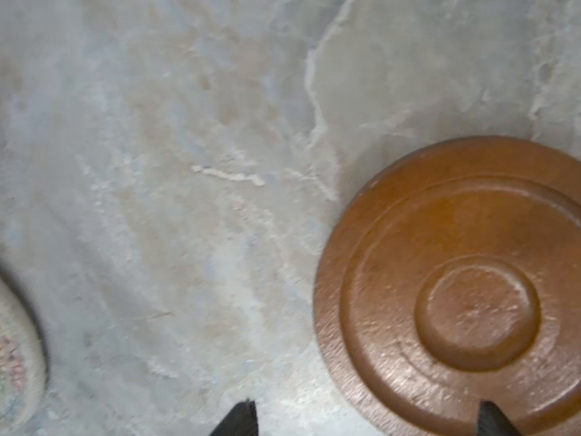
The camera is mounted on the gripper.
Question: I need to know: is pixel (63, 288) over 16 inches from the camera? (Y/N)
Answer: N

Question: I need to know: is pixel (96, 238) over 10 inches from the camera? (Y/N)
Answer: N

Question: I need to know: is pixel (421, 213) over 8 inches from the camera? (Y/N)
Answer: N

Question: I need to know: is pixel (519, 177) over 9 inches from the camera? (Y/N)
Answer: N

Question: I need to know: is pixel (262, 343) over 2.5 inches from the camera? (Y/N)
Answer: Y

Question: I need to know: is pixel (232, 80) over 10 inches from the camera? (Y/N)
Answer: N

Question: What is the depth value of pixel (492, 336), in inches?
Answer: I'd estimate 4.5 inches.

